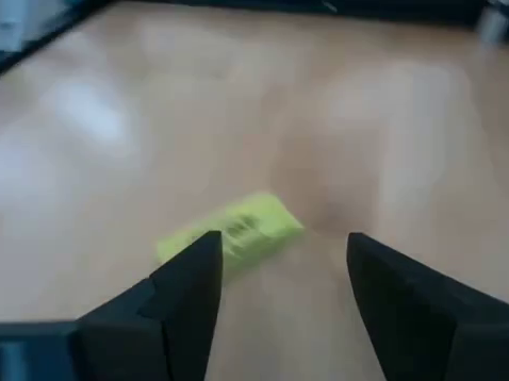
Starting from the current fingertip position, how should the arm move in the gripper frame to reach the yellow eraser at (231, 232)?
2.0 centimeters to the left; 0.1 centimeters up; 0.8 centimeters forward
